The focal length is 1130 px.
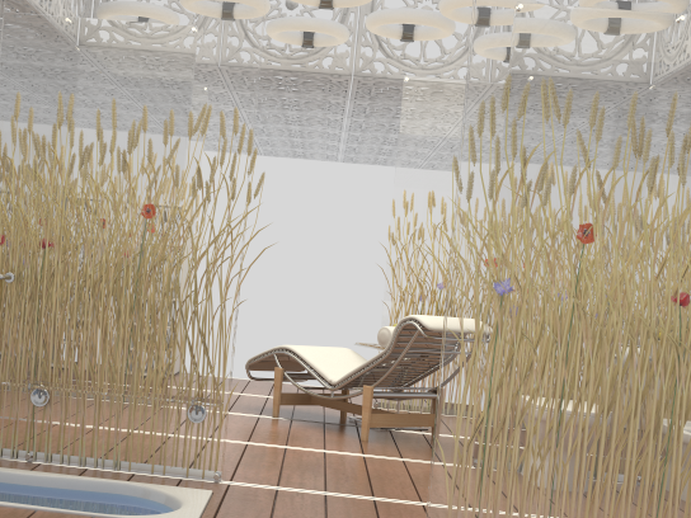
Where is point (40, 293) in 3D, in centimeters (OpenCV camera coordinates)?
(-141, 16, 509)

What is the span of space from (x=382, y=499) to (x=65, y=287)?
1749 mm

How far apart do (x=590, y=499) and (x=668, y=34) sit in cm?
158

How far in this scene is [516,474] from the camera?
152 inches

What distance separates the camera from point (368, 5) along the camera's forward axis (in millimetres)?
10238

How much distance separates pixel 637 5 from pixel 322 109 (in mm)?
8490

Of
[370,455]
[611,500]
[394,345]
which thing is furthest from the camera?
[394,345]

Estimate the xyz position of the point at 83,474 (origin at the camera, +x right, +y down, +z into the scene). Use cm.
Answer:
(-117, 97, 496)

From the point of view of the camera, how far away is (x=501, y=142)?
3.89 metres

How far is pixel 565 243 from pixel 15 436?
8.84 ft

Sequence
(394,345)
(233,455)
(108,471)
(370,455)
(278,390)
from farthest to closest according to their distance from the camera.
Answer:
(278,390), (394,345), (370,455), (233,455), (108,471)

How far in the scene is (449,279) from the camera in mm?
3951

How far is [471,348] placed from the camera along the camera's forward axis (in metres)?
3.88

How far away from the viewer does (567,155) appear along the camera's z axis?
3.89 meters

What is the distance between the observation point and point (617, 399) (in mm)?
3888

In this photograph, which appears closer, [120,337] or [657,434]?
[657,434]

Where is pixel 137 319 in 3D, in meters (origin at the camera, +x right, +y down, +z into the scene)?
(-0.95, 0.28, 5.10)

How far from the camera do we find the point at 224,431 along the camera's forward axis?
16.7 feet

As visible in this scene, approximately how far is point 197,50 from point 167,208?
2.43 ft

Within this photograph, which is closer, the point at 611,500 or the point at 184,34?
the point at 611,500

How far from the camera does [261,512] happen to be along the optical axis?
15.0 ft

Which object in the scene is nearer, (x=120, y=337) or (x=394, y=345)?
(x=120, y=337)

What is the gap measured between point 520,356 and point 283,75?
685cm
